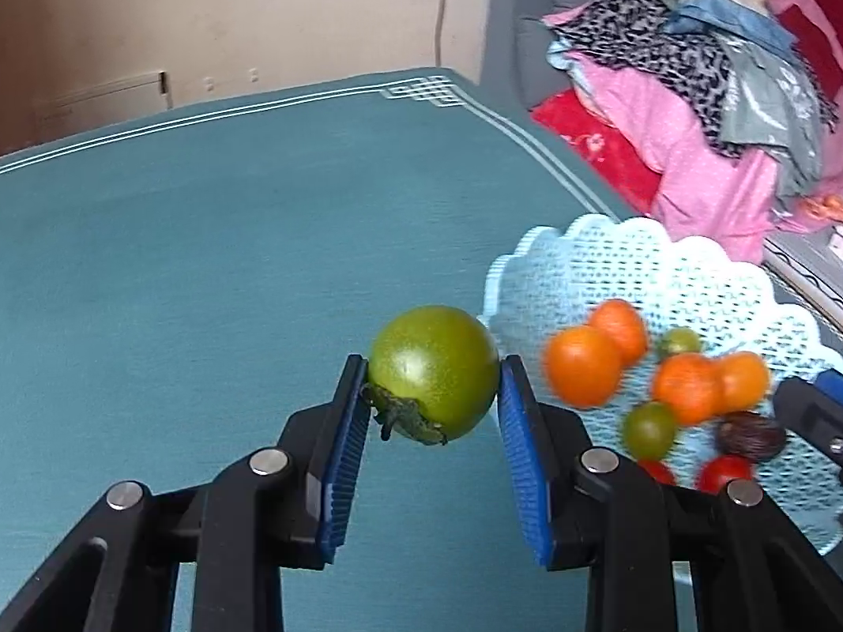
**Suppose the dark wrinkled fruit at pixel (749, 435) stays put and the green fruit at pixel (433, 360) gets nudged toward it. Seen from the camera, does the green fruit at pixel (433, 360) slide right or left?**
right

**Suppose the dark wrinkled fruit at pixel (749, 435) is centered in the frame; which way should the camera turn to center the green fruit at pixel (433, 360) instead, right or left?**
left

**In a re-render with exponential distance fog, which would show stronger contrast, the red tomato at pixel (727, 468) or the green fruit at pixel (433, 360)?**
the green fruit

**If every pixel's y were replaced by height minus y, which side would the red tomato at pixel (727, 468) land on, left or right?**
right

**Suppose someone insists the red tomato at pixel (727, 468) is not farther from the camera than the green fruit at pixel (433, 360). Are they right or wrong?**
wrong

